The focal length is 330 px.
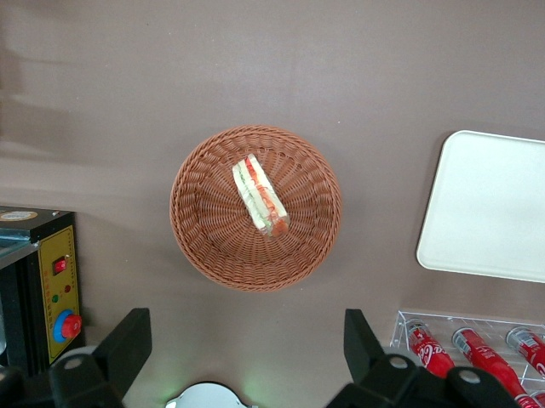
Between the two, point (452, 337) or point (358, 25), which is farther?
point (452, 337)

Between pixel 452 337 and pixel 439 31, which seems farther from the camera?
pixel 452 337

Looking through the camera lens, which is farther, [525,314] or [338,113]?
[525,314]

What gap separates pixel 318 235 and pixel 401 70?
12.48 inches

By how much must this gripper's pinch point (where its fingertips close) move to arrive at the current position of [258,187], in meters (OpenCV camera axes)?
(-0.014, -0.086, 0.363)

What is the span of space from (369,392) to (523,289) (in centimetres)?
75.5

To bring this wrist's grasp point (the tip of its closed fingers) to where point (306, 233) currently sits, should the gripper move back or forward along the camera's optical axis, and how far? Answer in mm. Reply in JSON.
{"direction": "forward", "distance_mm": 451}

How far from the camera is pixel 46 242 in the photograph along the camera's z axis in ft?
1.768

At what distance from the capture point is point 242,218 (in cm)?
60.8

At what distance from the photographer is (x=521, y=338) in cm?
66.5

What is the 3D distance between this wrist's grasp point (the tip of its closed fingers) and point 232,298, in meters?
0.523

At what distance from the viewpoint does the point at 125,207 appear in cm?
61.8

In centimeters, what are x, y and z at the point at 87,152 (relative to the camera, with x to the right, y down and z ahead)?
(-33.8, -10.1, 59.2)

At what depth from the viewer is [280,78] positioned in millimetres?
562

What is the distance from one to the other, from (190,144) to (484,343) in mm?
679

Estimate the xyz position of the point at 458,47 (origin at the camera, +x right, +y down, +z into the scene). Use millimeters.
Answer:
(308, -271, 550)

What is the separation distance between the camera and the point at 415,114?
576 millimetres

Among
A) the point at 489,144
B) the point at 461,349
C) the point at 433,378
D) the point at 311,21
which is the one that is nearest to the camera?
the point at 433,378

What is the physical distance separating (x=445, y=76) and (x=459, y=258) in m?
0.342

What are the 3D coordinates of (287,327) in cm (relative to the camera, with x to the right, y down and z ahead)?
(2.6, 24.7, 68.1)

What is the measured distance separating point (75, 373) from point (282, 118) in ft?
1.727

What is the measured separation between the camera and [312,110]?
0.575 meters

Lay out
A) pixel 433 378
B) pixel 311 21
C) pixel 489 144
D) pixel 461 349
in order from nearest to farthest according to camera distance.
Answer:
pixel 433 378 → pixel 311 21 → pixel 489 144 → pixel 461 349

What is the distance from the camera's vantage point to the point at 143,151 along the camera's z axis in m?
0.592

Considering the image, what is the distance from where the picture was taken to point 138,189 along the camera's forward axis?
1.999 feet

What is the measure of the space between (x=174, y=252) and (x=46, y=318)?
0.764 feet

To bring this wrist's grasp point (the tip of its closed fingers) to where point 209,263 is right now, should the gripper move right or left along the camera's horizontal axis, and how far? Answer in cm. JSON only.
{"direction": "left", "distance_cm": 10.6}
